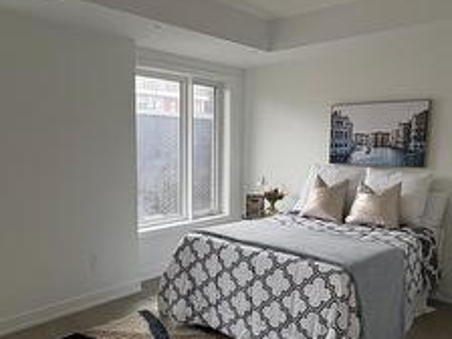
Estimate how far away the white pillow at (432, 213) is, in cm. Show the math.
Opposite edges: (441, 191), (428, 229)
Real span ≈ 32.4 cm
Span in pixels = √((441 − 428)² + (229 − 191)²) = 40 px
Focal length ≈ 420 px
Depth = focal length × real span ÷ span in pixels = 420 × 32.4 ÷ 40 = 340.2 cm
